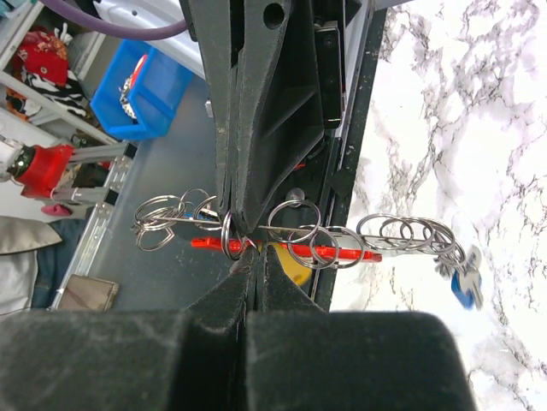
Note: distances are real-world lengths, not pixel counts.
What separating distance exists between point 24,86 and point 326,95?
6.635ft

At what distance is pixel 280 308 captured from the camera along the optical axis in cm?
8.0

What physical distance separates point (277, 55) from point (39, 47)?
202.8cm

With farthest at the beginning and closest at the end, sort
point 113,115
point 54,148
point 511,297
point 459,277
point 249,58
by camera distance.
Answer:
point 54,148, point 113,115, point 459,277, point 511,297, point 249,58

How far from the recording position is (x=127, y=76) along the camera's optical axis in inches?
30.26

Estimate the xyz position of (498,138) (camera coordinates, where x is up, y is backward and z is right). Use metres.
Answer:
(0.077, -0.370, 0.249)

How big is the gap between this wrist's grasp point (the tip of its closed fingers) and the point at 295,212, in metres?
0.329

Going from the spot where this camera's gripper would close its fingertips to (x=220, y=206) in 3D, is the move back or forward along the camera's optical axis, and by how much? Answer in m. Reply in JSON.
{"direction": "back", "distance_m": 0.023}

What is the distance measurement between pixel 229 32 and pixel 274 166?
5.6 cm

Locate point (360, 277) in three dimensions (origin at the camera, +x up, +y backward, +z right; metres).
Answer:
(-0.082, -0.392, 0.099)

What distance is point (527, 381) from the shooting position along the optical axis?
282 millimetres

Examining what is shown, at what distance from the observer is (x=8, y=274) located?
835mm

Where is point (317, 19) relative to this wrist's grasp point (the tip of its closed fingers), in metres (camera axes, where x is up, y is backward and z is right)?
(0.104, -0.001, 0.025)

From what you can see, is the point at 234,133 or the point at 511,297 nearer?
the point at 234,133

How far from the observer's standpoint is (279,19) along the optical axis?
0.126 m

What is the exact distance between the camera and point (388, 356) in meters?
0.031

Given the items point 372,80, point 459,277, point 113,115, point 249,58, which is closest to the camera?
point 249,58

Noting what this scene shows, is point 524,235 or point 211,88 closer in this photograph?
point 211,88

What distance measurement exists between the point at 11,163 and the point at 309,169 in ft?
2.609

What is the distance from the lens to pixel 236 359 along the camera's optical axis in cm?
5.2

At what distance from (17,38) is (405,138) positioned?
194.9 cm

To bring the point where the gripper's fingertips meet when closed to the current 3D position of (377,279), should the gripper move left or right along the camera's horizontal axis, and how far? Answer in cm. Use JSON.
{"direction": "right", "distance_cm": 12.1}

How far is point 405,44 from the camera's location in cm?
49.0

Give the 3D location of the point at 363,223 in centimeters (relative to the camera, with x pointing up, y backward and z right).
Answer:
(-2.0, -41.2, 10.8)

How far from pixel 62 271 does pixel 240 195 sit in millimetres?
957

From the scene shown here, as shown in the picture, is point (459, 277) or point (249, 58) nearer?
point (249, 58)

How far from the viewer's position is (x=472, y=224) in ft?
1.152
